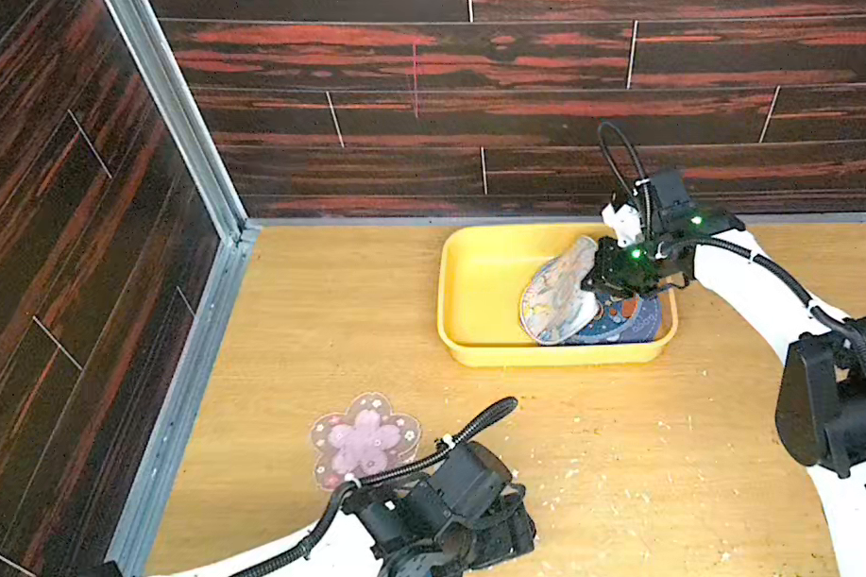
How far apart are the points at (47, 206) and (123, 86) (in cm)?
25.7
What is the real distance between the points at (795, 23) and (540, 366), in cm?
60.2
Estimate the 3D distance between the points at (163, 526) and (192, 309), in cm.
36.9
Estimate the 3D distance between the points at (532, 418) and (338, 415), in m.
0.274
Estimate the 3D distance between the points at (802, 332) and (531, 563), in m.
0.447
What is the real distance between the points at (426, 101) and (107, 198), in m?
0.451
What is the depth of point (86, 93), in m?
0.861
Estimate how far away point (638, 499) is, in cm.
90.5
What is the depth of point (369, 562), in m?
0.561
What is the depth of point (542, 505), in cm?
90.5
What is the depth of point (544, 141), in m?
1.123
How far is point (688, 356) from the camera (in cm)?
108.8
